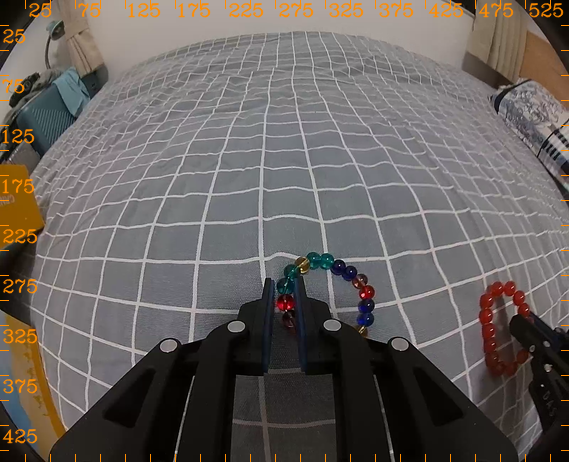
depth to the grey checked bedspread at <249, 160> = 0.228 metres.
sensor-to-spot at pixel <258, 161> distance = 0.227 metres.
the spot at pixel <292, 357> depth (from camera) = 0.115 metres.
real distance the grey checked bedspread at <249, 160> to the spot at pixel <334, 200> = 0.105 metres.
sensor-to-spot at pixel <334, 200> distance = 0.187 metres.
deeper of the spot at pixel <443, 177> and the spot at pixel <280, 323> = The spot at pixel <443, 177>.
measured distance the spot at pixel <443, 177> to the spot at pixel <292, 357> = 0.259 metres.
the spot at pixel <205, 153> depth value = 0.241 metres.
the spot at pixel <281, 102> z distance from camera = 0.330 metres.
